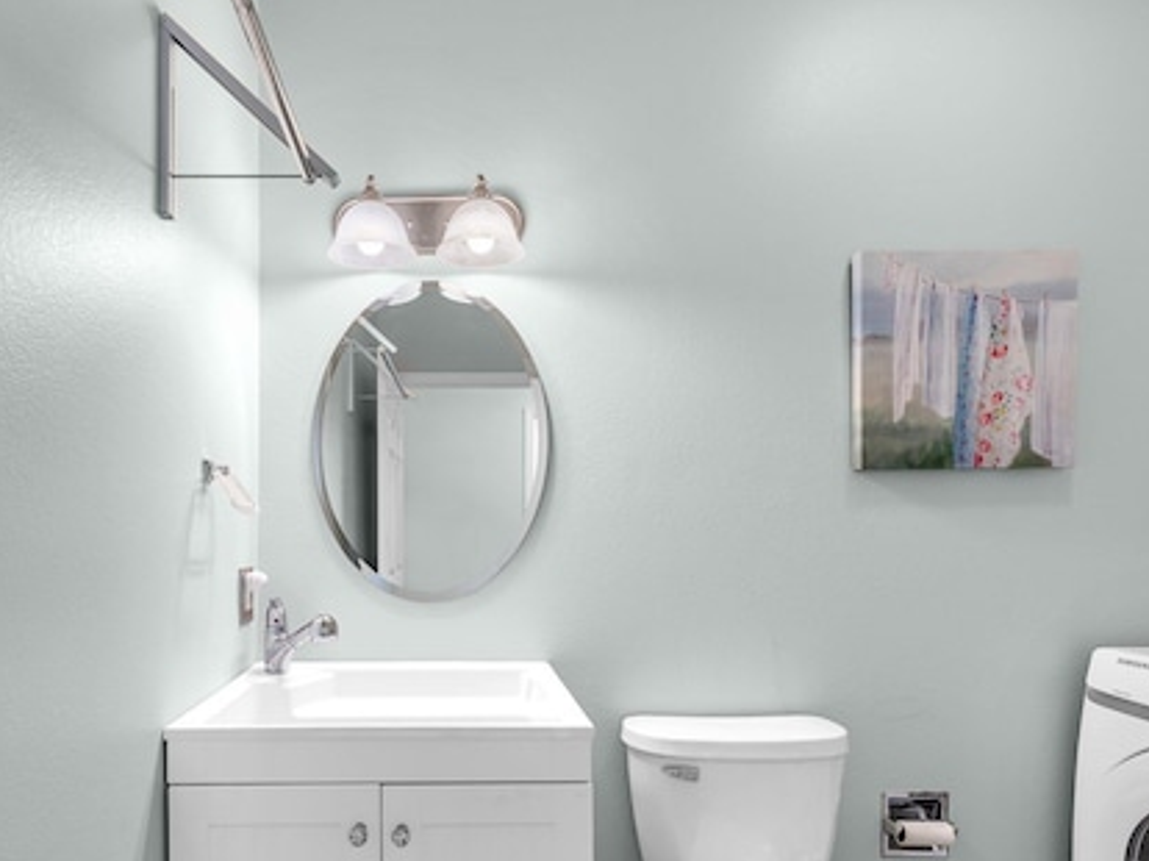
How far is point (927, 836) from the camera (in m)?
1.862
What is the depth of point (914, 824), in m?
1.950
